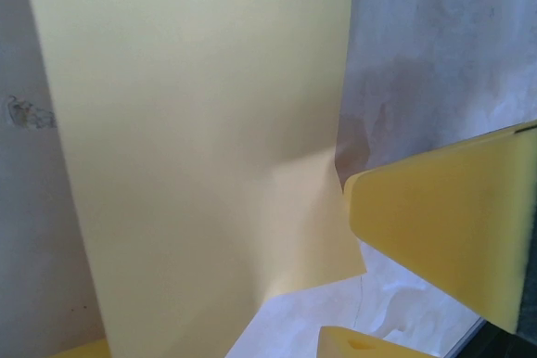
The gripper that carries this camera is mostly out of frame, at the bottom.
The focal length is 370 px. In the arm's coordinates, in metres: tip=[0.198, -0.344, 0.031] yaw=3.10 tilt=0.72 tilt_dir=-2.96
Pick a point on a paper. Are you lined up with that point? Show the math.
Paper: pixel (197, 94)
Spot straight below the gripper: (225, 326)
Error right in the image ≈ -0.002 m
Error up in the image ≈ 0.060 m
Image right, in the arm's axes = (cos(yaw), sin(yaw)) = (cos(3.10), sin(3.10)) = (-0.999, 0.042)
Image up, in the arm's axes = (-sin(yaw), cos(yaw)) = (-0.042, -0.999)
Move = error right × image right + error up × image up = -0.002 × (-0.999, 0.042) + 0.060 × (-0.042, -0.999) = (-0.001, -0.060) m
Goal = tip + move = (0.198, -0.344) + (-0.001, -0.060) = (0.197, -0.404) m
Distance to move = √((-0.001)² + (-0.060)²) = 0.060 m
Lined up (within 0.02 m)? 0.060 ≥ 0.02, so no
